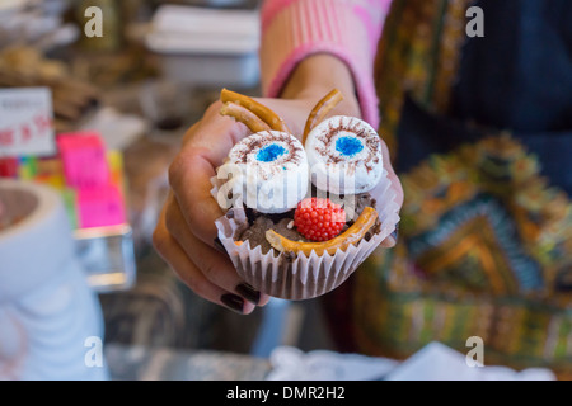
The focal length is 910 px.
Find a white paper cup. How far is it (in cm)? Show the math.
Position in the image: (301, 265)
Edges: (235, 267), (394, 229)
Apparent size = √((394 - 235)² + (267 - 229)²) = 163 px
Real size ≈ 6.7 cm
Distance = focal length × real size / apparent size = 910 × 6.7 / 163 = 37.4 cm
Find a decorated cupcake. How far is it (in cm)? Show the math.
Position in the image: (301, 199)
Edges: (304, 298), (314, 108)
Apparent size = √((314 - 304)² + (298 - 108)²) = 190 px
Real size ≈ 7.8 cm
Distance = focal length × real size / apparent size = 910 × 7.8 / 190 = 37.4 cm
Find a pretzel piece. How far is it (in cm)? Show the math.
Position in the image: (327, 245)
Edges: (273, 248), (374, 223)
Apparent size = √((374 - 273)² + (248 - 223)²) = 104 px
Real size ≈ 4.1 cm
Distance = focal length × real size / apparent size = 910 × 4.1 / 104 = 35.9 cm
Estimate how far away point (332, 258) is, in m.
0.367
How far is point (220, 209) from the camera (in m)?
0.376
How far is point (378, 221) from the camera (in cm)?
37.1
